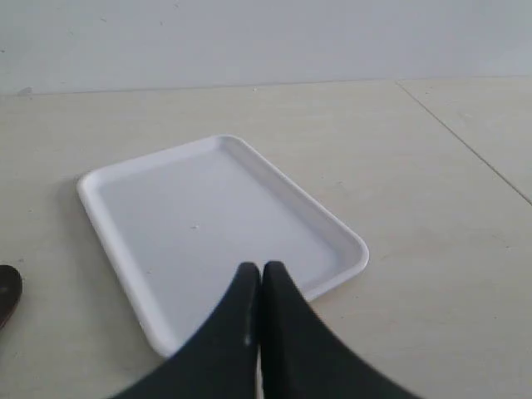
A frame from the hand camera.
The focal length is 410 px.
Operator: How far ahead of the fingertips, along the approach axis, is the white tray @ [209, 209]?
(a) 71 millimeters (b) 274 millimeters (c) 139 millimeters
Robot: b
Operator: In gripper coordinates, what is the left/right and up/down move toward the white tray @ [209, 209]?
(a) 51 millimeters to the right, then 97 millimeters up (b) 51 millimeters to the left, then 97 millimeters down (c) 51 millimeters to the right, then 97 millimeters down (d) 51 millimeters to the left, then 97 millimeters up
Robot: b
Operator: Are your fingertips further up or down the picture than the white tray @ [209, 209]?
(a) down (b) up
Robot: a
